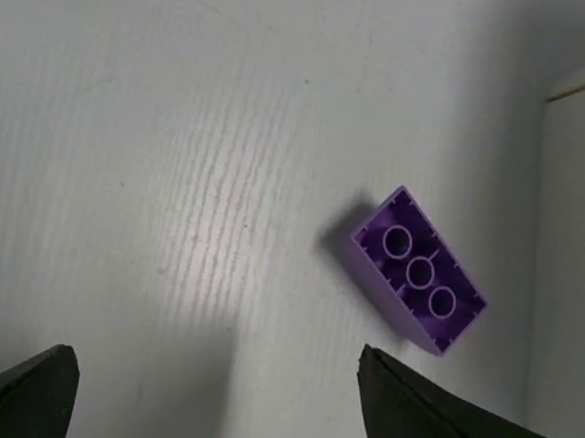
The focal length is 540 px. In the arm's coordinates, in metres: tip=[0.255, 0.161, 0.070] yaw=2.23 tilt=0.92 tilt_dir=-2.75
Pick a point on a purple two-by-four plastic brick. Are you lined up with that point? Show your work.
Purple two-by-four plastic brick: at (403, 264)
Spot straight below the gripper: (173, 341)
Error right in the picture ≈ 0.086 m
Error up in the picture ≈ 0.029 m
Picture right, in the arm's axes = (cos(yaw), sin(yaw)) = (cos(2.23), sin(2.23)) = (-0.612, 0.790)
Picture up, in the arm's axes = (-sin(yaw), cos(yaw)) = (-0.790, -0.612)
Move = error right * picture right + error up * picture up = 0.086 * (-0.612, 0.790) + 0.029 * (-0.790, -0.612) = (-0.076, 0.050) m
Target = tip + move = (0.255, 0.161) + (-0.076, 0.050) = (0.179, 0.211) m
Distance to move = sqrt((-0.076)^2 + 0.050^2) = 0.091 m
Lined up (within 0.02 m)? 0.091 >= 0.02, so no
